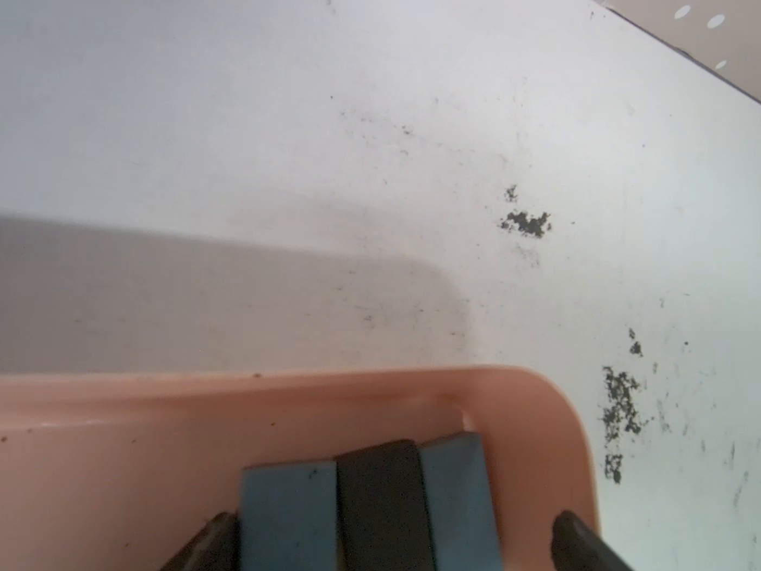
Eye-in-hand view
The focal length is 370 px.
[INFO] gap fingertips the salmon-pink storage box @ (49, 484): 0.082 meters
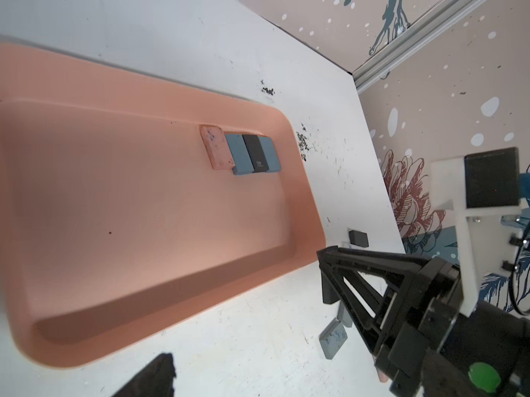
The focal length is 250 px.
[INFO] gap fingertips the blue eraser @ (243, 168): 0.236 meters
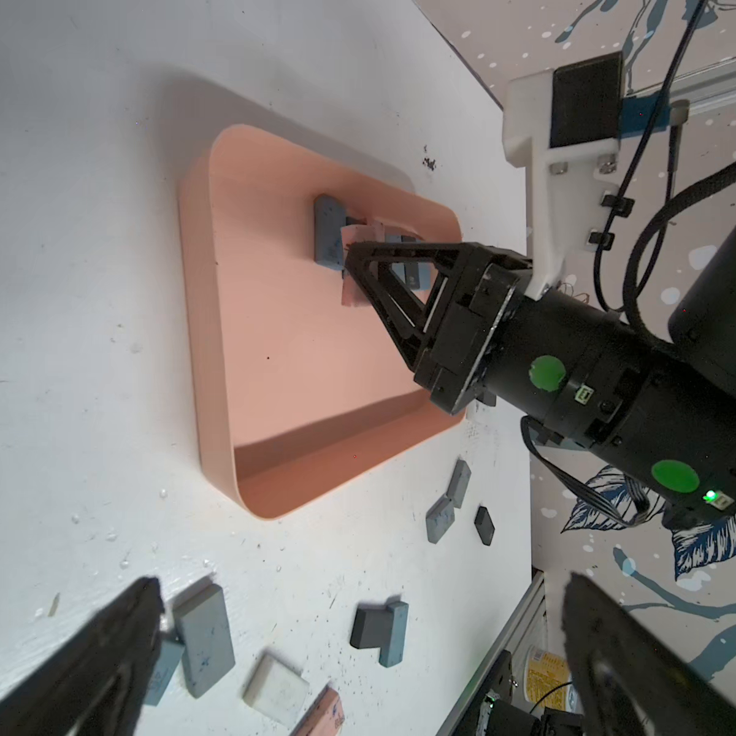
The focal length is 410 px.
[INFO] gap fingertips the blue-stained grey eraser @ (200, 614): 0.163 meters
